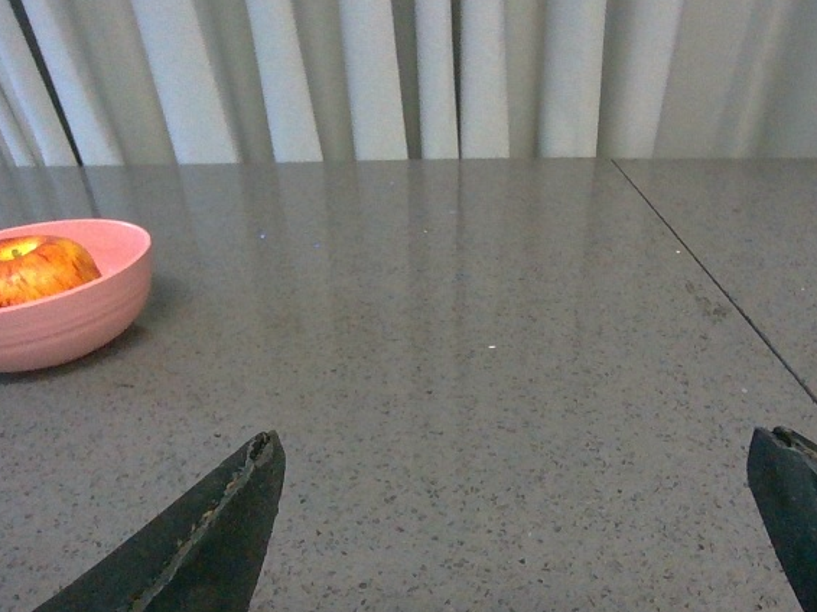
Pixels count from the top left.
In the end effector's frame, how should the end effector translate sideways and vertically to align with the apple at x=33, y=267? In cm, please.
Left: 24.4cm, then down: 6.8cm
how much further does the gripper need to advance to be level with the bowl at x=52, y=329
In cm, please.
About 17.7cm
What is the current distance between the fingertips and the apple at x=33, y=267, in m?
About 0.331m
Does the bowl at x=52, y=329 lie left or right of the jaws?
Left
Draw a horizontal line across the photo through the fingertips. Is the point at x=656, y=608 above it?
No
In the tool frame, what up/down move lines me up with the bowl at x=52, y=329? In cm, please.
Down: 8.6cm
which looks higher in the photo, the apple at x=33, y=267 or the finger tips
The apple at x=33, y=267
